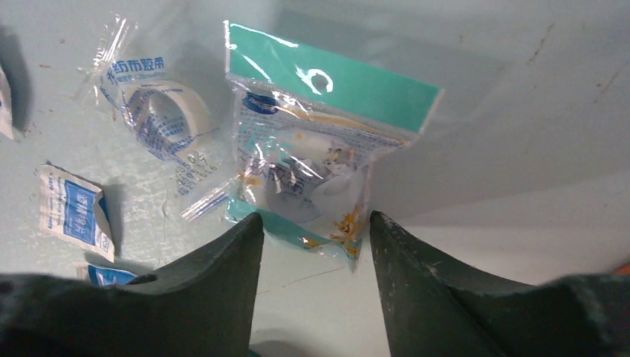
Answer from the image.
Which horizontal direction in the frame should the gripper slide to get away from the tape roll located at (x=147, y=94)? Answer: Right
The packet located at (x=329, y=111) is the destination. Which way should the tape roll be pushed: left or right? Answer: Right
